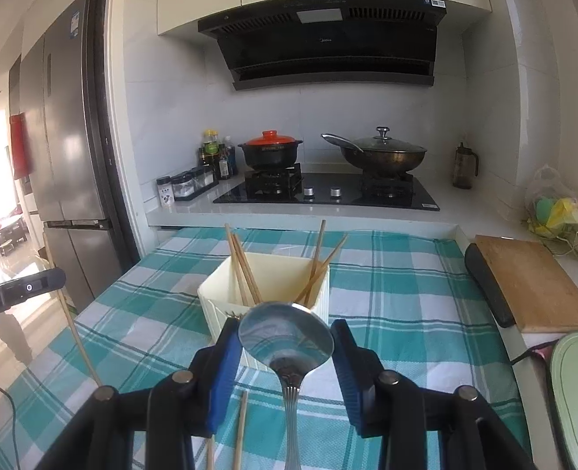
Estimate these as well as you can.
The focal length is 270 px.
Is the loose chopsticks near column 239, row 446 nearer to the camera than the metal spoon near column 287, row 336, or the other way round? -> The metal spoon.
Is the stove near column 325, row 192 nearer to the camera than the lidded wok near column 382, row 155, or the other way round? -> The lidded wok.
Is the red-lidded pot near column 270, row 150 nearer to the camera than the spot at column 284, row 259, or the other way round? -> The spot at column 284, row 259.
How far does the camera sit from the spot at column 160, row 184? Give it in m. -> 0.908 m.
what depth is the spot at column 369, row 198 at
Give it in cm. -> 85.0 cm.
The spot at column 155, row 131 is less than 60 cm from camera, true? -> No.
